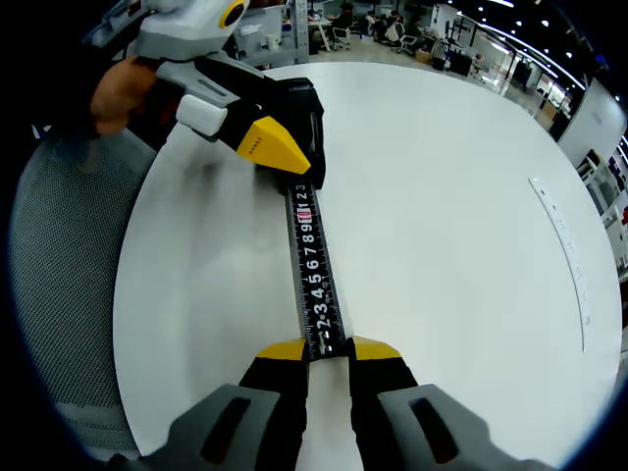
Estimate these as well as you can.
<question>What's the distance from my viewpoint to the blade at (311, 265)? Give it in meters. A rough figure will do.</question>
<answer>0.13 meters</answer>
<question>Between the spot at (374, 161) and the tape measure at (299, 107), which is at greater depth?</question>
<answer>the spot at (374, 161)</answer>
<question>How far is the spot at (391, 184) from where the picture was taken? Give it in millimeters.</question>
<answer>182 millimeters</answer>
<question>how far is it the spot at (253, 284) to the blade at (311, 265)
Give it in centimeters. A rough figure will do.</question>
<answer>5 centimeters</answer>
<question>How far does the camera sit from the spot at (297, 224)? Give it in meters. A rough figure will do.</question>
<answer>0.15 meters</answer>
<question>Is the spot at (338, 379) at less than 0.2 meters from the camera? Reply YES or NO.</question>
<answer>YES</answer>
